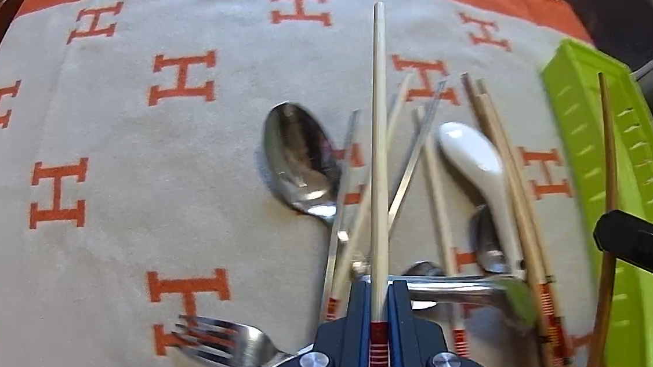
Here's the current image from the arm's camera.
Sweeping sideways from the photo's centre, which direction gets you to the fork seen at (222,341) before you hit the edge, right or left?
left
Which side of the fork seen at (222,341), left or right in the camera view, faces away from the white ceramic spoon seen at (474,163)?
left
From the camera's angle, does the white ceramic spoon seen at (474,163) head right if it's pushed at the metal spoon seen at (296,163)?
no
